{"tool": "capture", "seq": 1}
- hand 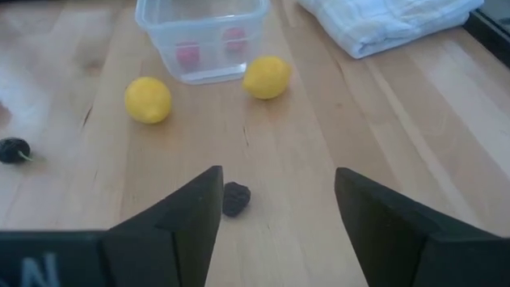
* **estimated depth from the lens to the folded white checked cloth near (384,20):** 30.3 centimeters.
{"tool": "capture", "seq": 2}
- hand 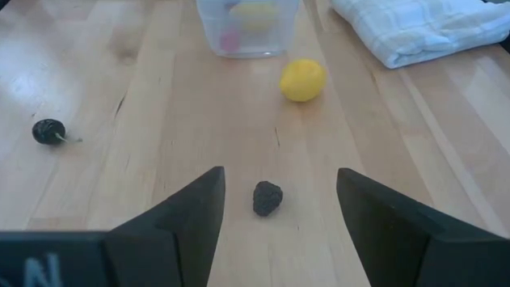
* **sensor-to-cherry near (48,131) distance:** 24.1 centimeters.
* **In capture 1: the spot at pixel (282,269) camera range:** 18.7 centimeters.
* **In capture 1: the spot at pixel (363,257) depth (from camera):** 8.5 centimeters.
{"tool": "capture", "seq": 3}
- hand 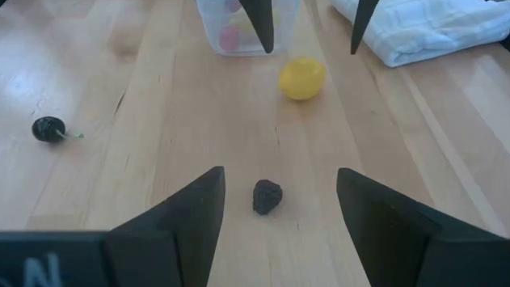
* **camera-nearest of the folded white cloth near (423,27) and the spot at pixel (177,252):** The spot at pixel (177,252).
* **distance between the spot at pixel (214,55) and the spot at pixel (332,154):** 19.2 centimeters.
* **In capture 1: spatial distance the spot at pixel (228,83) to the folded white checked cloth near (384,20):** 19.5 centimeters.
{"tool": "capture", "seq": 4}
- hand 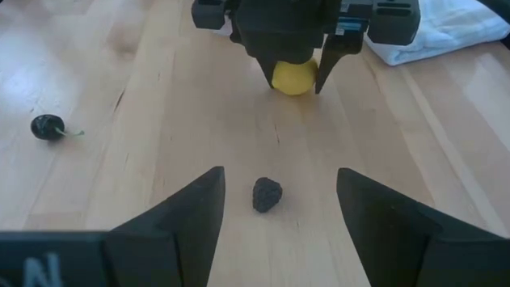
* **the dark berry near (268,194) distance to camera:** 20.8 centimeters.
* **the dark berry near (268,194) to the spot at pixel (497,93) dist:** 28.6 centimeters.
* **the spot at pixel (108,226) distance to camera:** 20.5 centimeters.
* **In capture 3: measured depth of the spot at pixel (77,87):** 29.9 centimeters.
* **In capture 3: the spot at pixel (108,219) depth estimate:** 20.9 centimeters.
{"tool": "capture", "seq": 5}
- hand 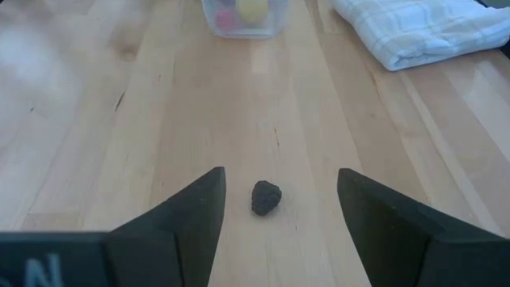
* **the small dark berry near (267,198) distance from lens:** 20.8 centimeters.
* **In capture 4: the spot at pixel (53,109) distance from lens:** 27.6 centimeters.
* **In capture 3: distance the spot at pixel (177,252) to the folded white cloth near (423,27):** 36.1 centimeters.
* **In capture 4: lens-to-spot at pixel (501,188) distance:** 22.2 centimeters.
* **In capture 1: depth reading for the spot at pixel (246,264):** 19.0 centimeters.
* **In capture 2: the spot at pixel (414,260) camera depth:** 6.1 centimeters.
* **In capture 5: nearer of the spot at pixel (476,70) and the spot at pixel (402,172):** The spot at pixel (402,172).
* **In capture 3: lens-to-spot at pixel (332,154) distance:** 24.5 centimeters.
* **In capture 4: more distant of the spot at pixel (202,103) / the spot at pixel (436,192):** The spot at pixel (202,103).
